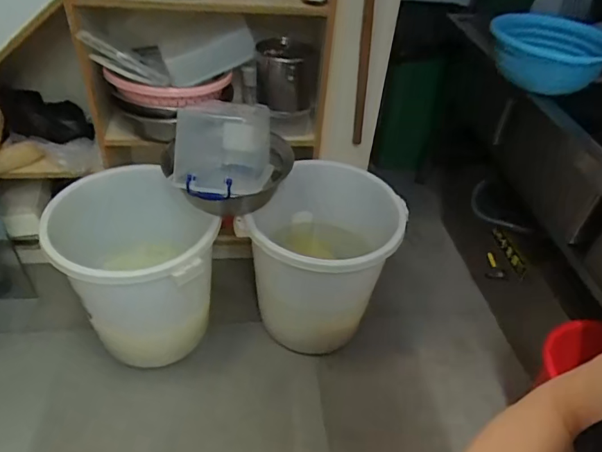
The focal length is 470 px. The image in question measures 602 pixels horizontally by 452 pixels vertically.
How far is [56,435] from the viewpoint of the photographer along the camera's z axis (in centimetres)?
118.5

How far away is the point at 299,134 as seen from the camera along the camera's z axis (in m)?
1.38

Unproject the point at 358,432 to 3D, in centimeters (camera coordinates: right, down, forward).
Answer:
(16.5, 59.7, 136.6)

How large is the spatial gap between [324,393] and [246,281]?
1.745ft

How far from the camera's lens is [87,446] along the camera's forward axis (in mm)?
1194

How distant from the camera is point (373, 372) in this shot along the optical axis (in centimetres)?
151.4

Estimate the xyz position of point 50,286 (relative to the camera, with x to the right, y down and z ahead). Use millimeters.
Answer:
(-843, 205, 1598)

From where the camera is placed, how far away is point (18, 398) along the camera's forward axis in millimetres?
1307

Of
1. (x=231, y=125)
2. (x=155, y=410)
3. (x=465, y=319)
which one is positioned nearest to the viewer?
(x=231, y=125)

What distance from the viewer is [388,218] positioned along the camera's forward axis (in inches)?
57.16

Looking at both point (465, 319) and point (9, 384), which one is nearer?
point (9, 384)

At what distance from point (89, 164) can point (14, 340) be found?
55.9cm

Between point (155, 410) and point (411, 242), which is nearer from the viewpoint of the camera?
point (155, 410)

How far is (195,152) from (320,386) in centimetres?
79.3

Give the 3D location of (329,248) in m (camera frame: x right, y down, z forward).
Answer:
(0.085, 0.068, 1.433)

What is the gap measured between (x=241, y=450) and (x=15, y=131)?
3.786 ft

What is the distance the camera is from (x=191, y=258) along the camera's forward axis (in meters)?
1.15

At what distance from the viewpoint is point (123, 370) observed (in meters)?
1.40

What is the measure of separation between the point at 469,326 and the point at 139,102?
1.27 m

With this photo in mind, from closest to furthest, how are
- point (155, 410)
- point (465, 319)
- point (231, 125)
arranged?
point (231, 125) → point (155, 410) → point (465, 319)

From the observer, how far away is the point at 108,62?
118.6cm

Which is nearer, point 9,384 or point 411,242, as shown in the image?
point 9,384

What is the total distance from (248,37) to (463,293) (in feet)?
3.64
